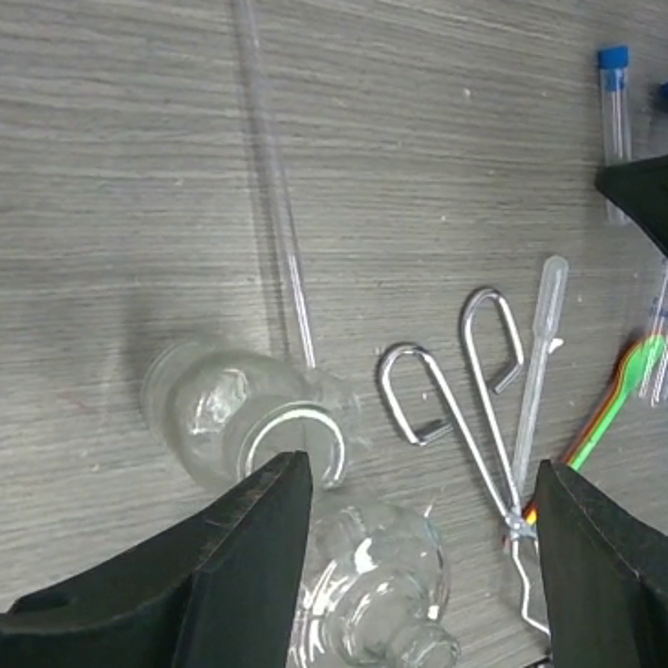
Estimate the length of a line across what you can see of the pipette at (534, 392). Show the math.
Actual size ≈ 11.8 cm
Edge pixels: (518, 488), (557, 257)
Size in the image = sqrt((557 - 518)^2 + (488 - 257)^2) = 234 px
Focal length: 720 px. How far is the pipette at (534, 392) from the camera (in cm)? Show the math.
Depth = focal length * actual size / size in the image = 720 * 11.8 / 234 = 36.3 cm
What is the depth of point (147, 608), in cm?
7.0
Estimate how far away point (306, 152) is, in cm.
26.4
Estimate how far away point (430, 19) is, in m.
0.282
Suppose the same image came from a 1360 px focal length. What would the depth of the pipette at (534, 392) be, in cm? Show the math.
Depth = focal length * actual size / size in the image = 1360 * 11.8 / 234 = 68.6 cm
